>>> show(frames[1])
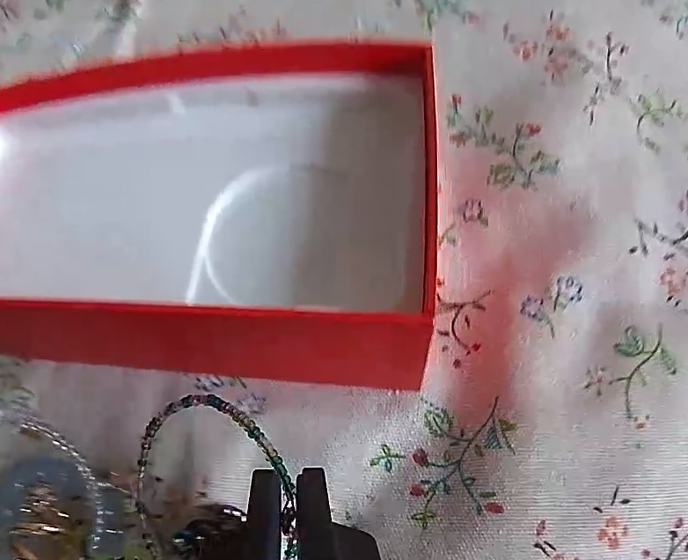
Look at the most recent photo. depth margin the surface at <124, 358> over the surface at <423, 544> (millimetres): 25
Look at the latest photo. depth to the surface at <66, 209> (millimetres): 167
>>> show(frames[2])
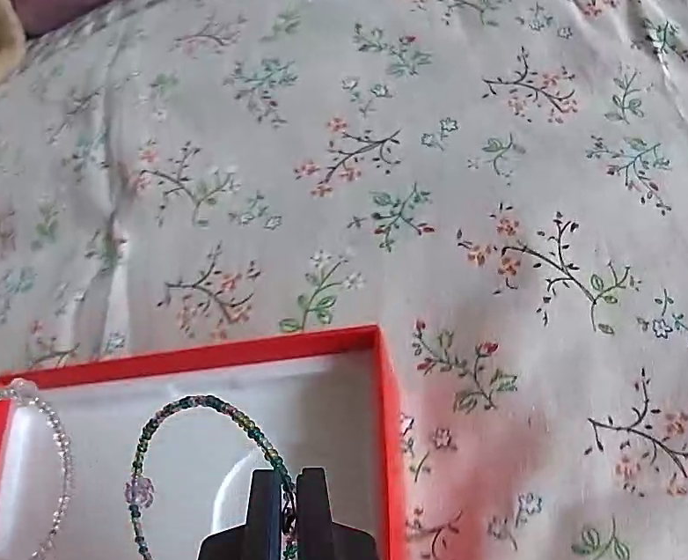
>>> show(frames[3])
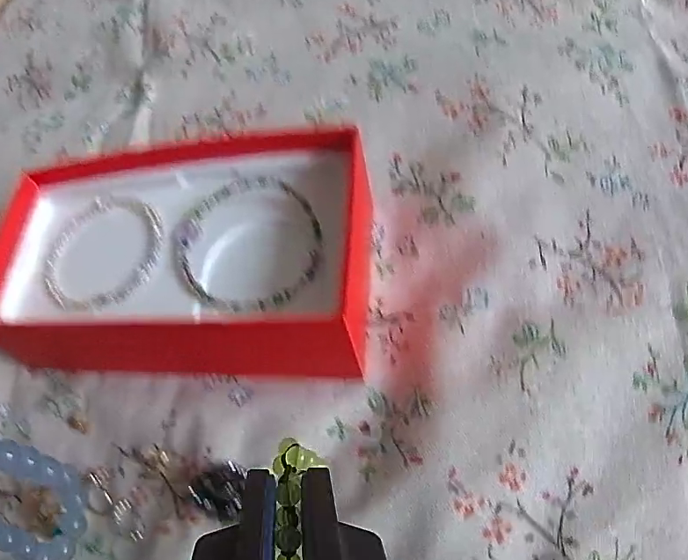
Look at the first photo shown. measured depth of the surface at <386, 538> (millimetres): 143
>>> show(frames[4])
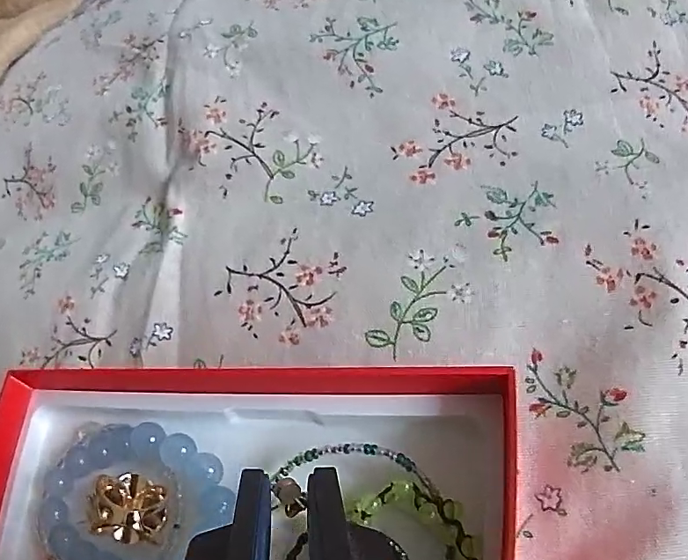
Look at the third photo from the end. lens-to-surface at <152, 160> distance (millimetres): 319
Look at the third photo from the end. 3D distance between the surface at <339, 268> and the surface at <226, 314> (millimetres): 60
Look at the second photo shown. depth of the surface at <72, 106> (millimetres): 357
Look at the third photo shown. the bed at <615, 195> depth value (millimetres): 243
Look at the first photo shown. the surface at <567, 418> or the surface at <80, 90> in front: surface at <567, 418>
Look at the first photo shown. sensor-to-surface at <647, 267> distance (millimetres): 168
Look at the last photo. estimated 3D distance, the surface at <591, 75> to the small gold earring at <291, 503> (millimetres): 235
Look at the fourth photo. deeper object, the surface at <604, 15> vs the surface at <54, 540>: surface at <604, 15>
